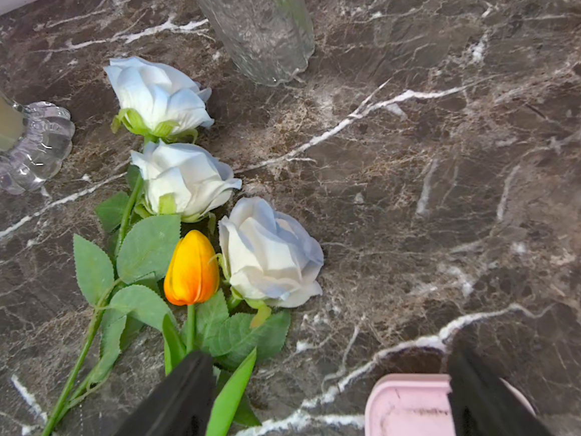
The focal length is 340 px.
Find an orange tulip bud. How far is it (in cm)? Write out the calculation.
Pixel: (193, 267)
Endpoints: (170, 262), (219, 278)
Size in pixels = √((219 - 170)² + (278 - 262)²) = 52 px
Actual size ≈ 3.3 cm
Depth = focal length · actual size / size in pixels = 340 · 3.3 / 52 = 21.6 cm
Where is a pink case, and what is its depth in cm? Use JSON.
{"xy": [410, 430], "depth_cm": 18.1}
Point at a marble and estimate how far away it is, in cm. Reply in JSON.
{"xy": [510, 194], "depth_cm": 23.9}
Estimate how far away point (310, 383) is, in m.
0.226
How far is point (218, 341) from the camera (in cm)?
22.5
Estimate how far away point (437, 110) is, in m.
0.271
